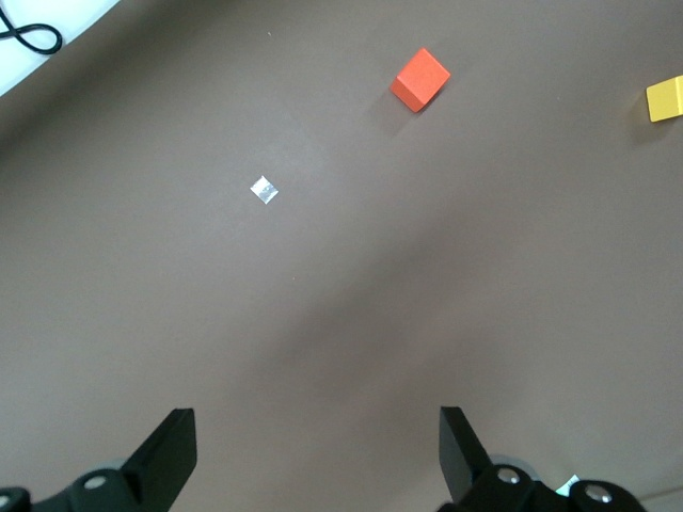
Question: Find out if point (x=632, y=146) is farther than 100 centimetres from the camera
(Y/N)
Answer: N

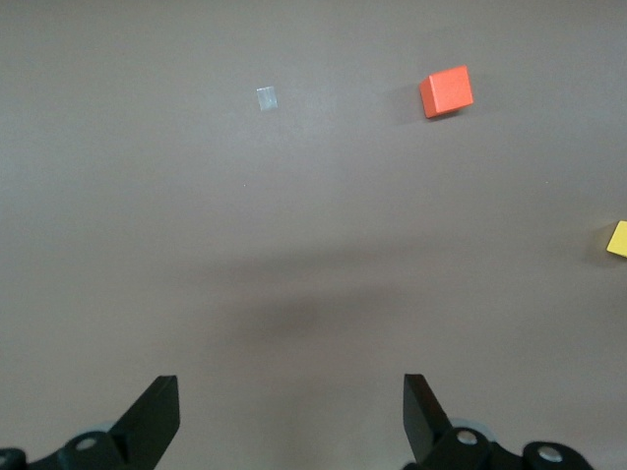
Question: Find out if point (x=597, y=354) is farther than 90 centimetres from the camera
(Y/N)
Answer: N

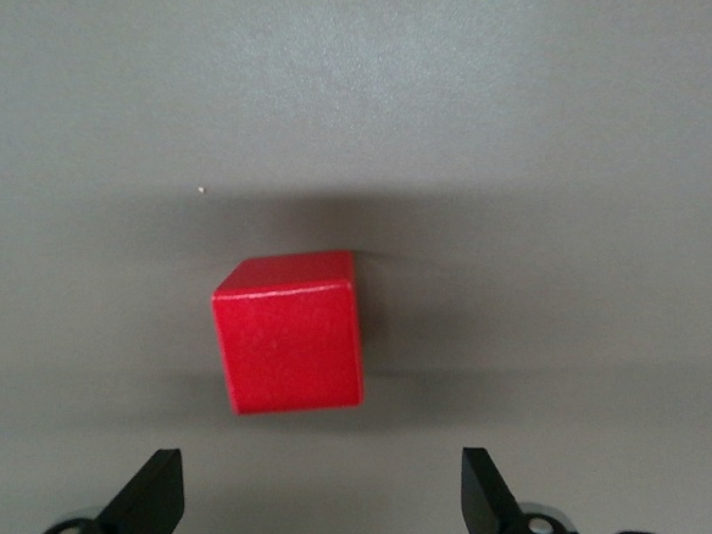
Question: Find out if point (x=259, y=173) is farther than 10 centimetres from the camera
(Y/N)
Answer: Y

